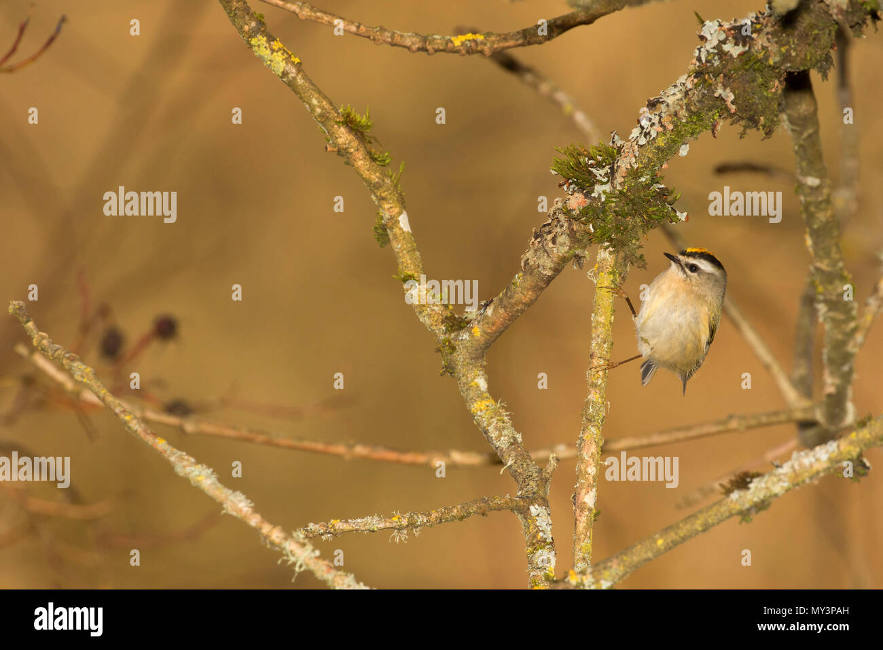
Grasp planning: width of the small bird at pixel (680, 314) in cm? Just the number. 5.0
How long is the thin twig at pixel (422, 455) at its longest point in cm? Just the number. 49.6
distance from camera to the small bird at pixel (680, 314) in cm? Just the number. 53.9
what depth is the thin twig at pixel (422, 455) at
Give it in cm. Just the number. 53.4
Quick check: how far is the small bird at pixel (680, 314) from the thin twig at pixel (422, 455) in cm? Just the number. 18.9
